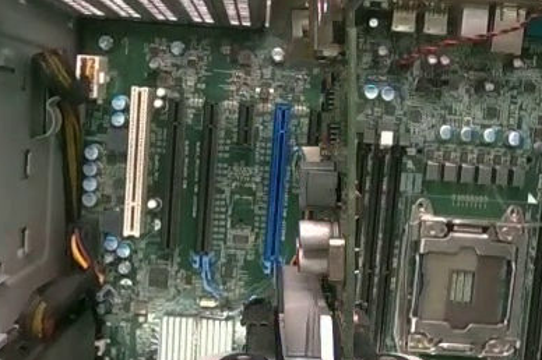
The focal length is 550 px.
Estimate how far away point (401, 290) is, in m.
0.33
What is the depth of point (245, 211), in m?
0.33
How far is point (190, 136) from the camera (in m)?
0.32
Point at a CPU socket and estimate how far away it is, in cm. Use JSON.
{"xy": [461, 293], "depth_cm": 33.1}
